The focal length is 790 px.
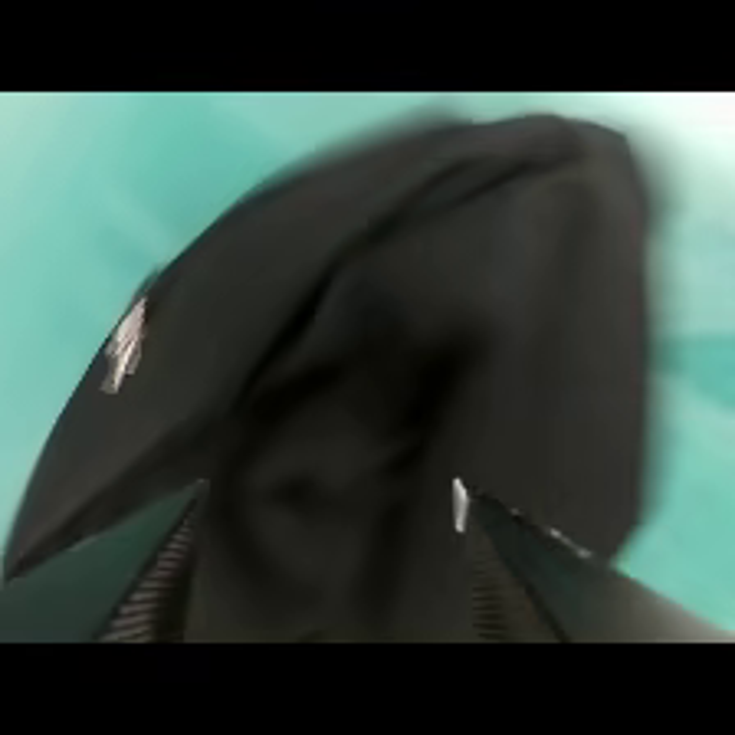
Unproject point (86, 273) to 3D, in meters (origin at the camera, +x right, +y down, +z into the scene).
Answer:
(-0.131, -0.055, 0.405)

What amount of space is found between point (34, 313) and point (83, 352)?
0.035m

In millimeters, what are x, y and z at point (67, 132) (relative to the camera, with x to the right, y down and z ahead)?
(-144, -130, 412)

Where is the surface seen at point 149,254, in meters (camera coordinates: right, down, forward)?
(-0.098, -0.064, 0.401)

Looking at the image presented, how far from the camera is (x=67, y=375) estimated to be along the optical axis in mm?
400

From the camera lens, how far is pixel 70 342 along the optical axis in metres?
0.401

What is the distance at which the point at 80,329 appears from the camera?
40.1 cm

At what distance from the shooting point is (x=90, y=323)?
401mm

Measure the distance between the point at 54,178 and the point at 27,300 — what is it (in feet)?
0.214

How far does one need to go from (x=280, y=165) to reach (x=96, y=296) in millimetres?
115

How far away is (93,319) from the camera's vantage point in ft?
1.315

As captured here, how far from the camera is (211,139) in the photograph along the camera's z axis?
1.328 feet

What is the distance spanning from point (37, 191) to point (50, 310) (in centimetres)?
6.4

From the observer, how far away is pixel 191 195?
40.2 cm

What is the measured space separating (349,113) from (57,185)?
15.6 centimetres

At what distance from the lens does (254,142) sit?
403mm

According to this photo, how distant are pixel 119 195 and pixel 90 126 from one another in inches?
1.62

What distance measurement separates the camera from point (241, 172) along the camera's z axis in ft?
1.317
